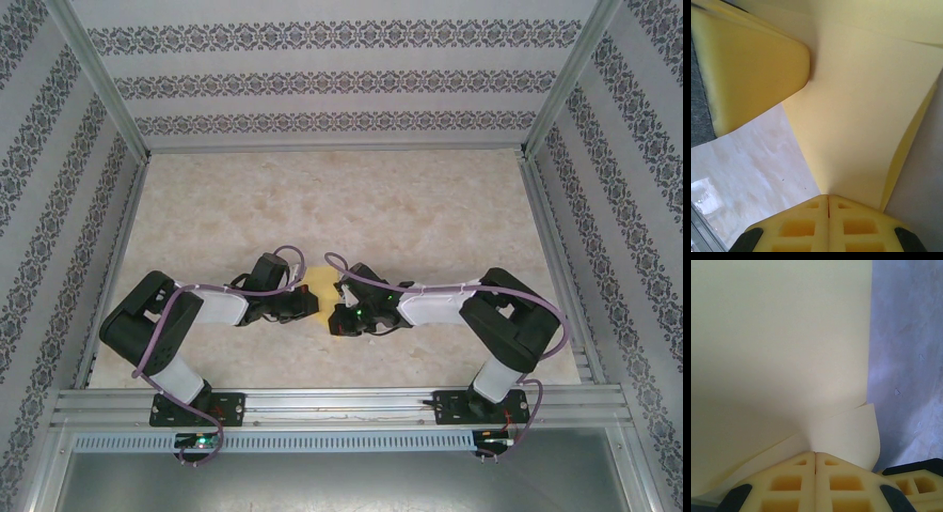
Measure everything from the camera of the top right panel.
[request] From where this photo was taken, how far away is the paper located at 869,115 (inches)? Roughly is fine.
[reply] about 3 in
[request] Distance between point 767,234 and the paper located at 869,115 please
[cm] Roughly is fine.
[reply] about 5 cm
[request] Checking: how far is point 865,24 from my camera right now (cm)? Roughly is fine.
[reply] about 7 cm
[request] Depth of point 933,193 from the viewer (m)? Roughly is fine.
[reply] about 0.06 m
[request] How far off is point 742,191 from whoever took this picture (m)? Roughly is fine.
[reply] about 0.15 m
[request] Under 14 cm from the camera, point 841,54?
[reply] yes
